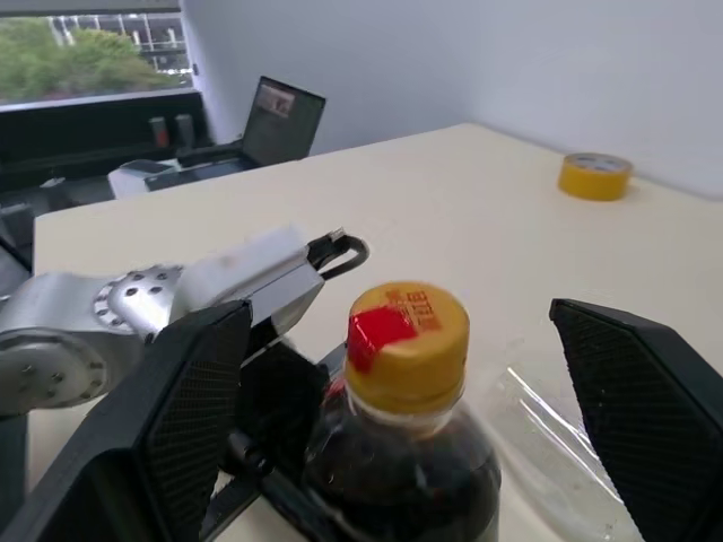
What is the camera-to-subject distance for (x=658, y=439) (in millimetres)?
68

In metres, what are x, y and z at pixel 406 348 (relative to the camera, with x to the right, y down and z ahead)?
(0.010, 0.015, 0.087)

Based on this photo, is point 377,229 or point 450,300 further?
point 377,229

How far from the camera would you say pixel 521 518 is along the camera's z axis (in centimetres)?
23.8

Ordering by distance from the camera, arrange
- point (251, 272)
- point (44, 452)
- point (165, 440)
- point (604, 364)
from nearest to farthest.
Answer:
point (165, 440)
point (604, 364)
point (251, 272)
point (44, 452)

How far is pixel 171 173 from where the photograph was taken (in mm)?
976

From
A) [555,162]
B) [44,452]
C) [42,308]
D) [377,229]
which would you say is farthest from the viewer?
[555,162]

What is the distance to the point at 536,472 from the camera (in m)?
0.258

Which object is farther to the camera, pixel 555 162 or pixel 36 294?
pixel 555 162

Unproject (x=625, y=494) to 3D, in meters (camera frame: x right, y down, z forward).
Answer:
(0.047, 0.039, 0.076)

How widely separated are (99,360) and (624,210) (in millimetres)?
563

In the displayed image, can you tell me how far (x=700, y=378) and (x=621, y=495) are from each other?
0.026 m

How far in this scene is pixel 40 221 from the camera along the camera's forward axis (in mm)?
561

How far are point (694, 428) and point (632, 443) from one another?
15 millimetres

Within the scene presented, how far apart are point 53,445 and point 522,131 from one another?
75.0cm

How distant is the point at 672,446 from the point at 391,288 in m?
0.057

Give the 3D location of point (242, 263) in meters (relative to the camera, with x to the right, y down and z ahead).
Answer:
(-0.037, -0.003, 0.144)

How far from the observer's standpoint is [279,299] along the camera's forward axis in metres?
0.147

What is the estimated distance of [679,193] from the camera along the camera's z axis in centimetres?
56.5

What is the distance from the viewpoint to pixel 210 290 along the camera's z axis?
0.141 m

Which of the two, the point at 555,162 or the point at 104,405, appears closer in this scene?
the point at 104,405

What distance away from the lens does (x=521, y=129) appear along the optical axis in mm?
749

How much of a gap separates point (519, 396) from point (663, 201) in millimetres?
406
